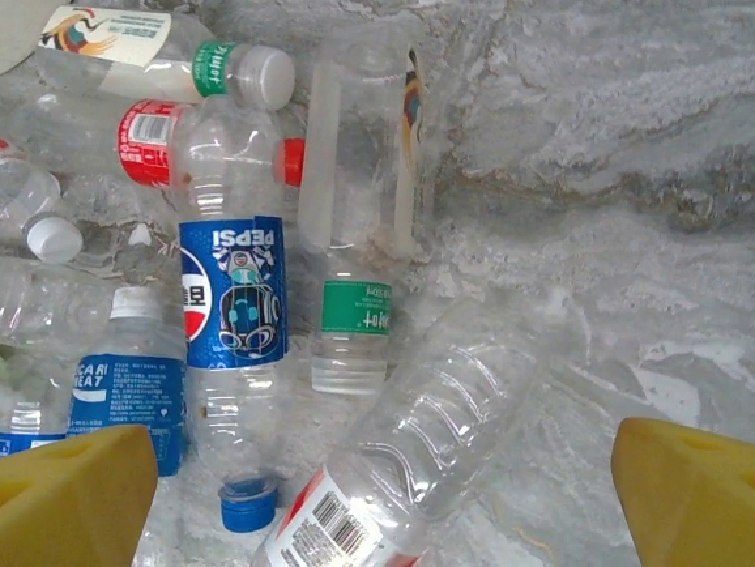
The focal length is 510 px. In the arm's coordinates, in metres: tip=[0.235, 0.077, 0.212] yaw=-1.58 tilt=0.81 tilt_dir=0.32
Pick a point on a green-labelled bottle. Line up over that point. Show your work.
Green-labelled bottle: at (355, 320)
Where the gripper would land: (500, 426)
Offset right in the image ≈ -0.065 m
Offset up in the image ≈ 0.053 m
Image right, in the arm's axes = (cos(yaw), sin(yaw)) = (cos(-1.58), sin(-1.58)) = (-0.009, -1.000)
Image up, in the arm's axes = (-sin(yaw), cos(yaw)) = (1.000, -0.009)
Move = offset right * image right + offset up * image up = -0.065 * (-0.009, -1.000) + 0.053 * (1.000, -0.009) = (0.054, 0.065) m
New position = tip + move = (0.235, 0.077) + (0.054, 0.065) = (0.289, 0.142) m
Distance to move = sqrt(0.054^2 + 0.065^2) = 0.085 m
Lined up before moving (within 0.02 m)? 0.085 >= 0.02, so no
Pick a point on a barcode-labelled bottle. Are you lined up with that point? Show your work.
Barcode-labelled bottle: at (397, 461)
Where the gripper would land: (500, 426)
Offset right in the image ≈ -0.045 m
Offset up in the image ≈ -0.014 m
Image right, in the arm's axes = (cos(yaw), sin(yaw)) = (cos(-1.58), sin(-1.58)) = (-0.009, -1.000)
Image up, in the arm's axes = (-sin(yaw), cos(yaw)) = (1.000, -0.009)
Move = offset right * image right + offset up * image up = -0.045 * (-0.009, -1.000) + (-0.014) * (1.000, -0.009) = (-0.014, 0.045) m
New position = tip + move = (0.235, 0.077) + (-0.014, 0.045) = (0.221, 0.122) m
Distance to move = sqrt((-0.014)^2 + 0.045^2) = 0.047 m
Lined up (within 0.02 m)? 0.047 >= 0.02, so no
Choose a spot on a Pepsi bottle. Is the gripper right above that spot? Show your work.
Pepsi bottle: at (233, 293)
Where the gripper would land: (500, 426)
Offset right in the image ≈ -0.122 m
Offset up in the image ≈ 0.067 m
Image right, in the arm's axes = (cos(yaw), sin(yaw)) = (cos(-1.58), sin(-1.58)) = (-0.009, -1.000)
Image up, in the arm's axes = (-sin(yaw), cos(yaw)) = (1.000, -0.009)
Move = offset right * image right + offset up * image up = -0.122 * (-0.009, -1.000) + 0.067 * (1.000, -0.009) = (0.068, 0.121) m
New position = tip + move = (0.235, 0.077) + (0.068, 0.121) = (0.303, 0.198) m
Distance to move = sqrt(0.068^2 + 0.121^2) = 0.139 m
Lined up (within 0.02 m)? 0.139 >= 0.02, so no
